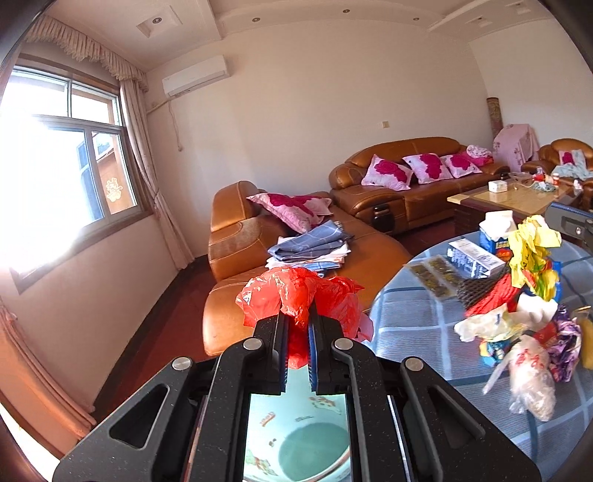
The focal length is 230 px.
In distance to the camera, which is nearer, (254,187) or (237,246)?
(237,246)

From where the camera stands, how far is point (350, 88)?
2.308 m

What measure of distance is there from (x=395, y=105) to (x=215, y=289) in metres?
2.978

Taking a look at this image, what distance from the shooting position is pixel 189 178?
2.401 metres

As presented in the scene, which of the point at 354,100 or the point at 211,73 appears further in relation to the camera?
the point at 354,100

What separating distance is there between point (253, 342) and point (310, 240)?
107.5cm

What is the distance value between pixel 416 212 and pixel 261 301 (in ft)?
6.654

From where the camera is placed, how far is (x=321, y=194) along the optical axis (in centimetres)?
240.1

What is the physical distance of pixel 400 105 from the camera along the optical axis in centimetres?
241.2

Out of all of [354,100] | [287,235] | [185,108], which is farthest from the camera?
[354,100]

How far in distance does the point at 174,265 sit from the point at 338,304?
2.649 meters

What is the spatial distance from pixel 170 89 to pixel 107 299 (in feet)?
7.582

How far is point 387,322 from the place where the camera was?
1.038 feet

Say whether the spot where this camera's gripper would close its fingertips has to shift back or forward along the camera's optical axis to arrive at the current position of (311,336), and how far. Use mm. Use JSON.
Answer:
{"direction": "back", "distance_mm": 45}

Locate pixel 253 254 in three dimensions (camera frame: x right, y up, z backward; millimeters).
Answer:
(-232, -58, -1212)

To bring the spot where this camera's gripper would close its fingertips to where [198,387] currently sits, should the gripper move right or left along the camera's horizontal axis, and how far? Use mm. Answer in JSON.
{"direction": "left", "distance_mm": 33}

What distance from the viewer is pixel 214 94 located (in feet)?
7.006

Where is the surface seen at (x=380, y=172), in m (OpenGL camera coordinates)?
(0.821, 0.693, -2.070)

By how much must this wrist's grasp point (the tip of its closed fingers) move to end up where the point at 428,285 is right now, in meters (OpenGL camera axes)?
(0.236, -0.040, -0.228)

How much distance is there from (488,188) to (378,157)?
1.289m

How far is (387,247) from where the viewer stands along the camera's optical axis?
100.7 cm

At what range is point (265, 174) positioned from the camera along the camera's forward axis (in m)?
2.530

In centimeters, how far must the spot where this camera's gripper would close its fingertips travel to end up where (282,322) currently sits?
3.8

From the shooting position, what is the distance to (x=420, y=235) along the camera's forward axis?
1.854 meters

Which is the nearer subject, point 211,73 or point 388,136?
point 211,73

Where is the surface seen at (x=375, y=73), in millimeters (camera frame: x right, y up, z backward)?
(1032, 2219, -2256)

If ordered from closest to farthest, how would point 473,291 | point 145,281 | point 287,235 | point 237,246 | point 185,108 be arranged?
point 473,291 < point 237,246 < point 287,235 < point 145,281 < point 185,108
